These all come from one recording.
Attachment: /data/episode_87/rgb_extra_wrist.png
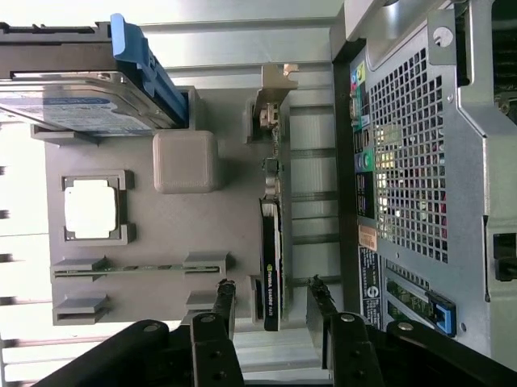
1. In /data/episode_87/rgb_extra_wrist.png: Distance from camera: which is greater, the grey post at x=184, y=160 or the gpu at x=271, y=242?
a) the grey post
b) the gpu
b
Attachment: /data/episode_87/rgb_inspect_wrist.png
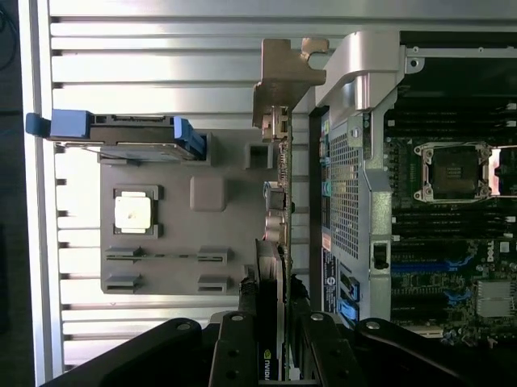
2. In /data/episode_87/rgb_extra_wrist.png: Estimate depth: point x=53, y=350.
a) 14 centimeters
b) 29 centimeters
b
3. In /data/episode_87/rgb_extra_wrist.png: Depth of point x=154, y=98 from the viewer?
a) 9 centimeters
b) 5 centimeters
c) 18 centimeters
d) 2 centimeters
c
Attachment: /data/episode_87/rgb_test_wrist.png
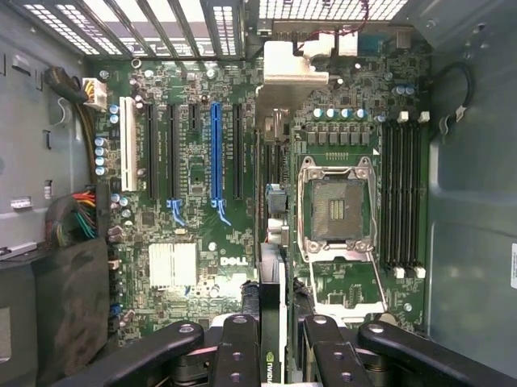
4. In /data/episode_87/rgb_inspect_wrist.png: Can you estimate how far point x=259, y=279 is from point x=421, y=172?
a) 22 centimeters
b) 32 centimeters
b
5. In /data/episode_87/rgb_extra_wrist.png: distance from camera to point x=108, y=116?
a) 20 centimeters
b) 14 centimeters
a
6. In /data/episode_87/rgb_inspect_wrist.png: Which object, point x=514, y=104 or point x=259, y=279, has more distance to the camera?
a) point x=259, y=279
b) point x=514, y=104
b
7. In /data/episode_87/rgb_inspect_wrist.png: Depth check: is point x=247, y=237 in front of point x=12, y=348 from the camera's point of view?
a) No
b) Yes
b
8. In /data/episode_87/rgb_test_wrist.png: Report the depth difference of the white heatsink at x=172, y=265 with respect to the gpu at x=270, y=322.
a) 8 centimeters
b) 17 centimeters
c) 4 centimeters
b
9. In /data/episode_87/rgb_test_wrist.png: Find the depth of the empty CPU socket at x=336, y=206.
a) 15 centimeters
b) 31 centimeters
b
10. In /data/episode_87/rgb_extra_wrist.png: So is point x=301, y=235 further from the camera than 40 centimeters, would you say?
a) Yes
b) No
b
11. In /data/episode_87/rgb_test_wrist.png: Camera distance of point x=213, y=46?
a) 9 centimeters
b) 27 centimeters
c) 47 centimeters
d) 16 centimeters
b
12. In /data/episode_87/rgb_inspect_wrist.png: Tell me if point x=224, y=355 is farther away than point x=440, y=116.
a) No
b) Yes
a
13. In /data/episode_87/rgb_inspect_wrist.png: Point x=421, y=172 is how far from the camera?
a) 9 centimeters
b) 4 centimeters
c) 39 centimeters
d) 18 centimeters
c
